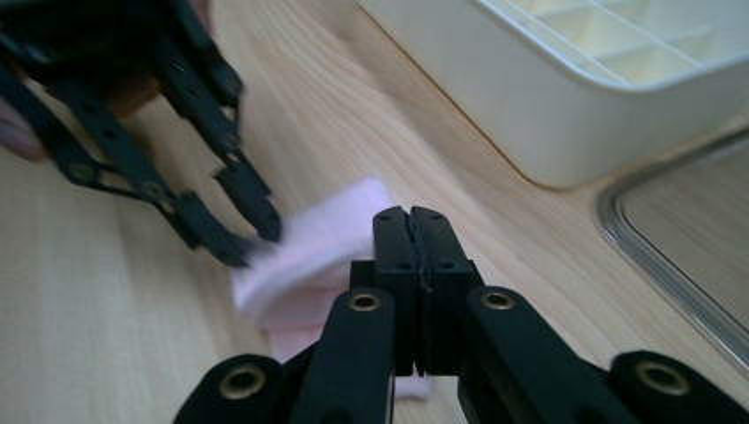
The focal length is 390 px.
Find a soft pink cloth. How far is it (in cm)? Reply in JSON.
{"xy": [290, 285], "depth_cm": 15.9}
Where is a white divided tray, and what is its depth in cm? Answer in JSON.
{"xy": [590, 82], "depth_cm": 16.6}
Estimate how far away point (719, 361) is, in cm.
17.3
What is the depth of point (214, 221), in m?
0.155
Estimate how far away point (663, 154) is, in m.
0.252
